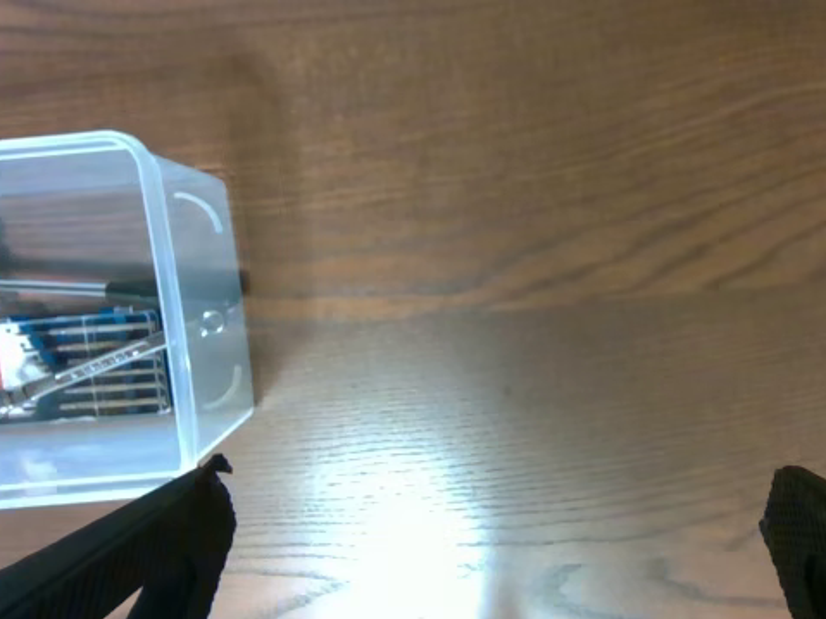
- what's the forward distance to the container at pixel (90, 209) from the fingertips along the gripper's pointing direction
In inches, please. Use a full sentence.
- The forward offset of the container from the gripper's fingertips along the gripper's pointing direction is 11.5 in.
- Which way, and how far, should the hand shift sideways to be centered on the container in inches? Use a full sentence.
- Seen from the wrist camera, the container is offset from the fingertips by 10.7 in to the left.
